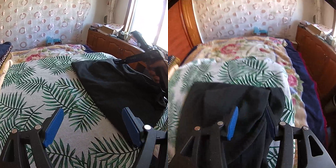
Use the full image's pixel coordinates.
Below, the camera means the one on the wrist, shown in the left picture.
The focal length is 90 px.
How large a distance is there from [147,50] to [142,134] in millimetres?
240

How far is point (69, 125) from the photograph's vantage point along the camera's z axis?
157 millimetres

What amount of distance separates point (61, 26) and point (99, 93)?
6.265ft

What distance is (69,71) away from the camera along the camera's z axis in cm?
30.1

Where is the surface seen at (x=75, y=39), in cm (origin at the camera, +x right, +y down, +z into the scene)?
(-20.9, -101.0, 194.0)

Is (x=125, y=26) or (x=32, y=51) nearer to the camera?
(x=32, y=51)

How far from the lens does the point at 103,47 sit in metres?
1.683

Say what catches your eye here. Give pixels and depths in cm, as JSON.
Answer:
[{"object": "black garment", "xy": [118, 84], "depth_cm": 24.8}, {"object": "palm-leaf cloth", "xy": [36, 89], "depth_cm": 21.3}]

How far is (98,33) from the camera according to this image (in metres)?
1.708

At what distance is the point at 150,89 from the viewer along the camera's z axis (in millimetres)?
220

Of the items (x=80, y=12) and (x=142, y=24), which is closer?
(x=142, y=24)

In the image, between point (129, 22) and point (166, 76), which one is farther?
point (129, 22)

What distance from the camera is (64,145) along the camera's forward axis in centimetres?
12.5

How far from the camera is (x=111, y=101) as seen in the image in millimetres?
207

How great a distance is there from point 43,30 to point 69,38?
1.977ft

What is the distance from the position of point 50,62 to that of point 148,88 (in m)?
0.347

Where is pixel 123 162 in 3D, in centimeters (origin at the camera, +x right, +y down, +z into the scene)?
(6.3, 13.5, 10.3)

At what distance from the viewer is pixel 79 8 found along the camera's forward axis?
4.802 feet
